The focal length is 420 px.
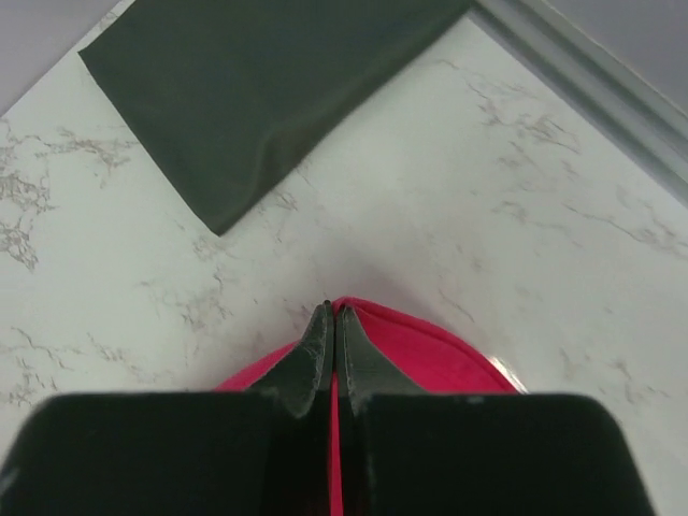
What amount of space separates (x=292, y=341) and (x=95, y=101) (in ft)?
0.854

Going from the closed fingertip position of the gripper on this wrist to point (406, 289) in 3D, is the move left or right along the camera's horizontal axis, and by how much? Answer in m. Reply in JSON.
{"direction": "right", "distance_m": 0.043}

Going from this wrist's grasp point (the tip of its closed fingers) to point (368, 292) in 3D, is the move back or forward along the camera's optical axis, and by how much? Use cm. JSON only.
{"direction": "forward", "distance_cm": 12.0}

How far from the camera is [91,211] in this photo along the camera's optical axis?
1.075 ft

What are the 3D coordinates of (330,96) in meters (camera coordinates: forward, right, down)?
(0.273, -0.007, -0.106)

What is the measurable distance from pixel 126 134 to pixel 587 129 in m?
0.331

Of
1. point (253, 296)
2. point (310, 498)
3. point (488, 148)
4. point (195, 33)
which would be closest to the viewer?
point (310, 498)

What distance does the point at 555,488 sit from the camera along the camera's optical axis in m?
0.029

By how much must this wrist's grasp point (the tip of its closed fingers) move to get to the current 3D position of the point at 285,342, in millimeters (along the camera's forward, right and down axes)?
(128, -35, 34)

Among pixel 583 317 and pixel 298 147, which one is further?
pixel 298 147

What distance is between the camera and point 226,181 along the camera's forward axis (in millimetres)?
286

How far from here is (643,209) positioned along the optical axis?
0.241 m

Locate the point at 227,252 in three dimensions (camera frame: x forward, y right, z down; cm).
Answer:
(29.6, -8.1, -0.5)

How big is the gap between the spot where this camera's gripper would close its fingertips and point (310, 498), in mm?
88

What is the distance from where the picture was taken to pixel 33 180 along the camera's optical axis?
346 millimetres

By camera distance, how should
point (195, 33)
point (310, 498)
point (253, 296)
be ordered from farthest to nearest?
1. point (195, 33)
2. point (253, 296)
3. point (310, 498)

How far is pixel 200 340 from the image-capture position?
0.953 ft

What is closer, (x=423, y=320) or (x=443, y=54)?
(x=423, y=320)

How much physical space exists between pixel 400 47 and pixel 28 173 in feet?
1.041

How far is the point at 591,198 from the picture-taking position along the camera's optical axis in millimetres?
248

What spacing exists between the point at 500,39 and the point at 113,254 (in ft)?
1.044

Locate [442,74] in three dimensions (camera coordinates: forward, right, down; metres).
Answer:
(0.280, 0.067, -0.123)

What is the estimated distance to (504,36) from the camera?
285 mm

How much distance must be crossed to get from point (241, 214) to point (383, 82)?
0.130 meters

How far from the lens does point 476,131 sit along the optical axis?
0.269 meters

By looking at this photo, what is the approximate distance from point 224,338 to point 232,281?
0.039 metres
